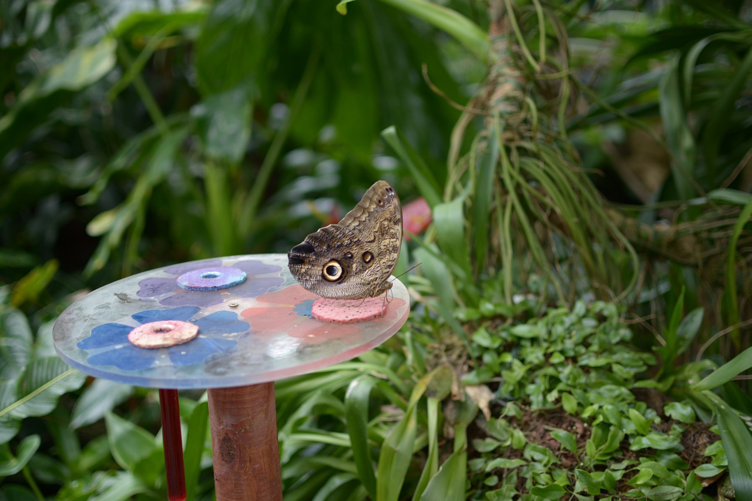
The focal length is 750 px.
Q: Could you tell me how long the frosted glass tabletop is in the real world? [millimeters]
A: 339 mm
Q: How far off is the frosted glass tabletop at pixel x=227, y=326 from the purple ceramic disc at pixel x=211, y=278? [millimeters]
A: 128 mm
Q: wondering how long the pink ceramic disc at pixel x=348, y=309 is
[millimeters]
A: 72 mm
Q: What size is the purple ceramic disc at pixel x=211, y=278 along its longest edge? [millimeters]
A: 77 mm
Q: Depth of the pink ceramic disc at pixel x=348, y=309 from the viewer? [millimeters]
A: 747 mm
